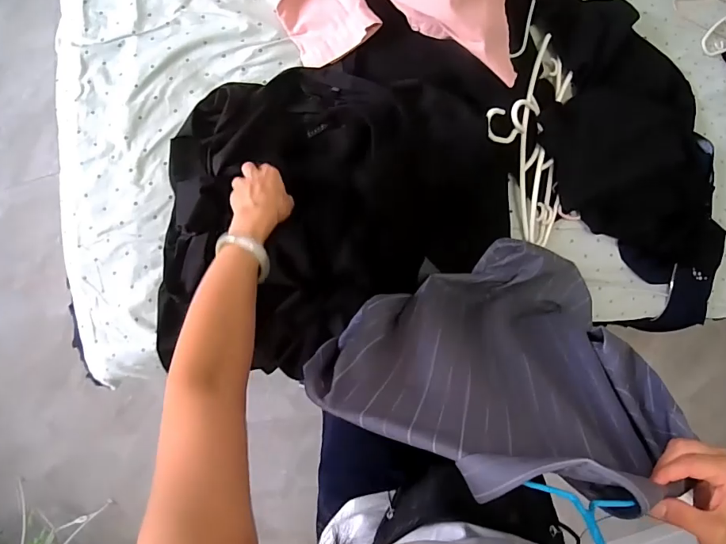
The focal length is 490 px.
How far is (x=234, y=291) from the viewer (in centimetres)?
45.0

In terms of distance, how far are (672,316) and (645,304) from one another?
0.284 feet

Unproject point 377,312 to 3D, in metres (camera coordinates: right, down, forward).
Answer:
(0.017, 0.048, 0.580)

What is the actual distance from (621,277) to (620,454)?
2.030ft

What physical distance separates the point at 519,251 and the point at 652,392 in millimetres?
386

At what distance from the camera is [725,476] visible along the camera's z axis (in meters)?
0.277

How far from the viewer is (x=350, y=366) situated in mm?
444

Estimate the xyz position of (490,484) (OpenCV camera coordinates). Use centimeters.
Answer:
(8.8, 14.3, 30.4)

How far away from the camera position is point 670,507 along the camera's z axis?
0.940 feet

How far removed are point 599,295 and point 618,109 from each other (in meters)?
0.375

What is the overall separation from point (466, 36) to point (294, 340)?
0.554 meters

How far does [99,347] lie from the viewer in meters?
0.774

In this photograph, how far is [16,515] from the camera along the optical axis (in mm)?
1162

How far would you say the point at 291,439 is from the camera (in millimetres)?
1283

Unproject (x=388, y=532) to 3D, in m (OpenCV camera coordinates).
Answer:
(0.028, 0.284, 0.481)

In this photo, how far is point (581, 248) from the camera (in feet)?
2.882

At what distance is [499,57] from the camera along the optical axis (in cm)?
70.4
